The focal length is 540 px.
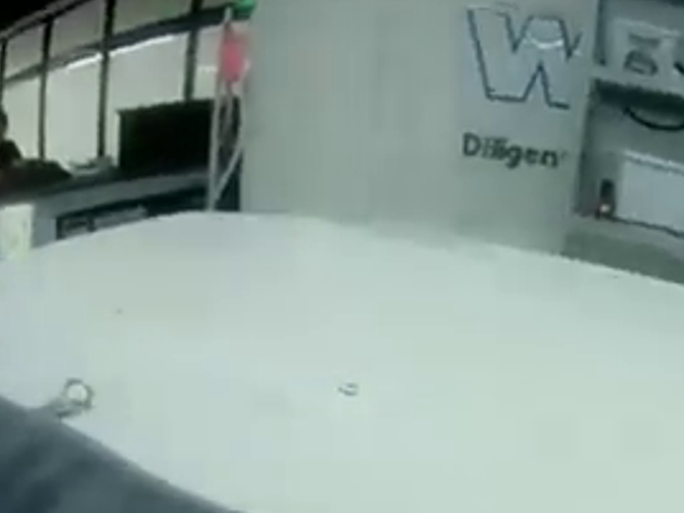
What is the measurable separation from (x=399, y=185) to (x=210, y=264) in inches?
82.80

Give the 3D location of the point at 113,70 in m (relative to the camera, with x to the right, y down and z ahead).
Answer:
(-1.881, -1.646, 4.053)

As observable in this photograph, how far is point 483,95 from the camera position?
2455 millimetres

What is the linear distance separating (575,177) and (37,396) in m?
1.787

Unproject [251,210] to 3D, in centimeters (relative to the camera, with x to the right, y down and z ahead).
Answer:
(-49.1, -26.3, 293.2)

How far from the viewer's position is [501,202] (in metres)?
2.494

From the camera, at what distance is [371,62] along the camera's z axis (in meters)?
2.605

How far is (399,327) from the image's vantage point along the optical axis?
1.470 ft

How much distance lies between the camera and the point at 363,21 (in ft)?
8.444

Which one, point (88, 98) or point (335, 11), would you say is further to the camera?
point (88, 98)

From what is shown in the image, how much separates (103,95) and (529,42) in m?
3.383

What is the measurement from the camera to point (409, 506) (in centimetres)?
21.7

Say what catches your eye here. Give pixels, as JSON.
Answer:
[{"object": "small metal ring", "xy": [72, 396]}]

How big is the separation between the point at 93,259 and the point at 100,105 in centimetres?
406.9

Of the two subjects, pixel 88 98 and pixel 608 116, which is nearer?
pixel 608 116

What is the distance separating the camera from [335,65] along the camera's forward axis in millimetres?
2655

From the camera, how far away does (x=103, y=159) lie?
13.147 ft

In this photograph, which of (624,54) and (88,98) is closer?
(624,54)
